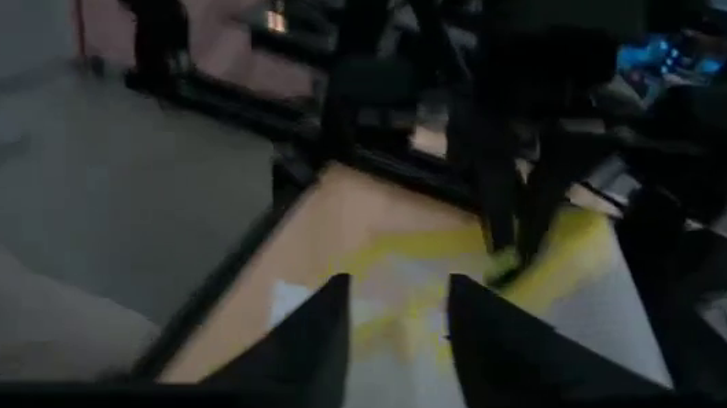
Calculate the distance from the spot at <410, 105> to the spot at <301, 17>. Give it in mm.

about 743 millimeters

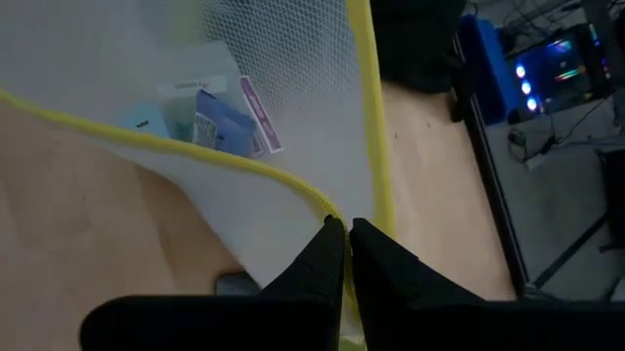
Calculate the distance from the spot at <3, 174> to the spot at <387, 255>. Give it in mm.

about 288 millimeters

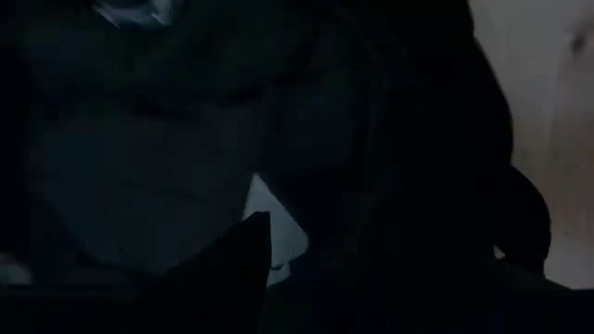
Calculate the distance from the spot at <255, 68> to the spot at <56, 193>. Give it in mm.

about 237 millimeters

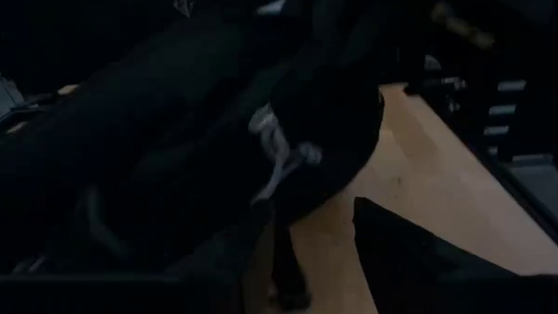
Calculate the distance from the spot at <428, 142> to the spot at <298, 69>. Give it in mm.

about 287 millimeters

